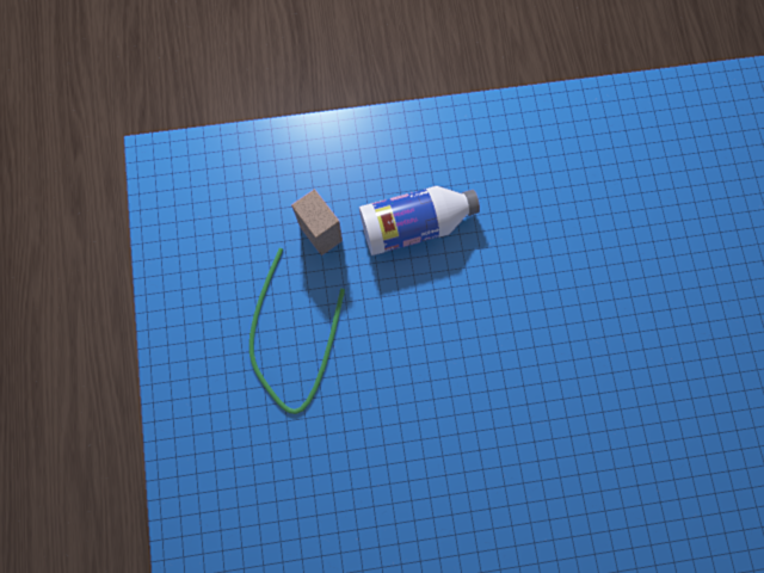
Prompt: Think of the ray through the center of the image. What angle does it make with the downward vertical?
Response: approx. 12°

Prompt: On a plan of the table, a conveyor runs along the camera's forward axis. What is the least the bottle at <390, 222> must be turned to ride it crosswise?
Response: approx. 16°

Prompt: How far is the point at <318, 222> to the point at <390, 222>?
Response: approx. 8.5 cm

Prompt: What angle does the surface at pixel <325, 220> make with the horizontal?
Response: approx. 1°

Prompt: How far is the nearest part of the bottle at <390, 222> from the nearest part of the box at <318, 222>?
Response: approx. 2.9 cm

